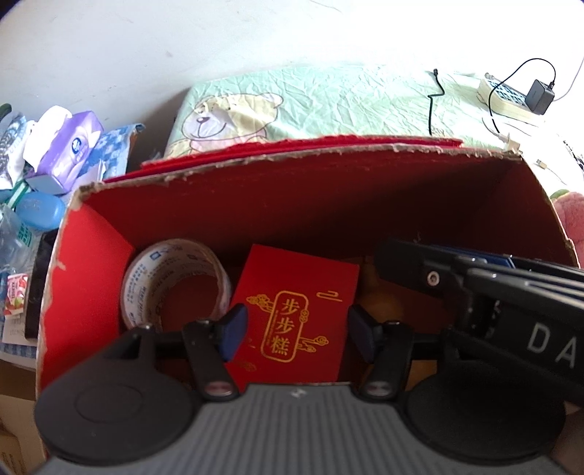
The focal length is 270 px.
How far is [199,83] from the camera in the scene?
425 mm

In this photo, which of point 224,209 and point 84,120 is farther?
point 84,120

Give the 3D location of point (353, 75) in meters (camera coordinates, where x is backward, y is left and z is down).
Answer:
(-0.420, -0.095, -0.304)

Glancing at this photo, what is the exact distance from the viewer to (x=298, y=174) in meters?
0.142

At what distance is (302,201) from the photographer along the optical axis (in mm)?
163

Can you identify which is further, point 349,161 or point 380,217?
point 380,217

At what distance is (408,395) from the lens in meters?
0.056

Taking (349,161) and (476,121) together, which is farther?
(476,121)

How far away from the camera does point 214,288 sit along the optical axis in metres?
0.227

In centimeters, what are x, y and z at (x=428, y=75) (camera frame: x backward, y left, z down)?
(-43.5, -26.1, -34.4)

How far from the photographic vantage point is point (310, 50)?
411 mm

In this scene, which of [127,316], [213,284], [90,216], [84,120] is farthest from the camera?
[84,120]

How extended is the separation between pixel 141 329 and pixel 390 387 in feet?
0.290

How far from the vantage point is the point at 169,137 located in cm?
34.8

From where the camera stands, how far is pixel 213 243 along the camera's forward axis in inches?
7.69

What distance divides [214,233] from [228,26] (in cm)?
40.3

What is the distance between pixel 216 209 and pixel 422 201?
135 mm

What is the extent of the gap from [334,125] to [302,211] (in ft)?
0.727

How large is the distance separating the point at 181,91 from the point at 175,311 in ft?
1.440

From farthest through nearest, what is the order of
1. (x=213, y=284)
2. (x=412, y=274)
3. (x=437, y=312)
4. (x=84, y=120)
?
1. (x=84, y=120)
2. (x=213, y=284)
3. (x=437, y=312)
4. (x=412, y=274)

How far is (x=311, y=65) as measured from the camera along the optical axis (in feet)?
1.442

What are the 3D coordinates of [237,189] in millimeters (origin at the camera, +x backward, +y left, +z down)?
(-147, 35, -30)

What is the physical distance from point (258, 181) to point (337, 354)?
0.377ft
